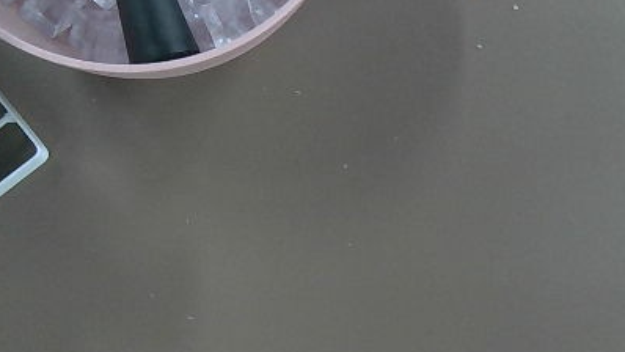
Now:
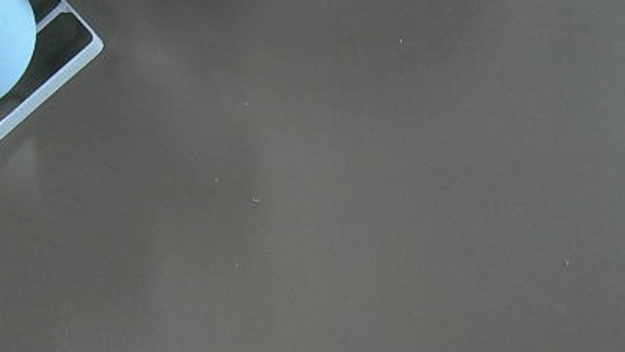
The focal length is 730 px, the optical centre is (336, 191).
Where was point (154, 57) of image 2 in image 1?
[99, 169]
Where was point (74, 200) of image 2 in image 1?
[9, 310]
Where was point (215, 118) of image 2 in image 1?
[156, 233]
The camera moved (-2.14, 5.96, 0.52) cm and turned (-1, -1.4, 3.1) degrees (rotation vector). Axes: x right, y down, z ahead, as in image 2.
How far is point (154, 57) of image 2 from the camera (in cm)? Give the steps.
Match in image 1: (99, 169)
Lens distortion: small
Without the rotation = (99, 169) rotated by (1, 1.4, -3.1) degrees = (117, 169)
Shift in y = 169 - 57 = 112 px
Pixels from centre = 169 - 191 = -22 px
Depth = (focal length · move down - pixels from centre · move ahead) / shift = (730 · 5.96 - (-22) · 0.52) / 112 = (4350.8 - (-11.44)) / 112 = 4362.24 / 112 = 38.9 cm
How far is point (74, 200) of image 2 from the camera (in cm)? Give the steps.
Match in image 1: (9, 310)
Lens distortion: small
Without the rotation = (9, 310) rotated by (1, 1.4, -3.1) degrees = (38, 313)
Shift in y = 313 - 200 = 113 px
Pixels from centre = 313 - 191 = 122 px
Depth = (focal length · move down - pixels from centre · move ahead) / shift = (730 · 5.96 - 122 · 0.52) / 113 = (4350.8 - 63.44) / 113 = 4287.36 / 113 = 37.9 cm
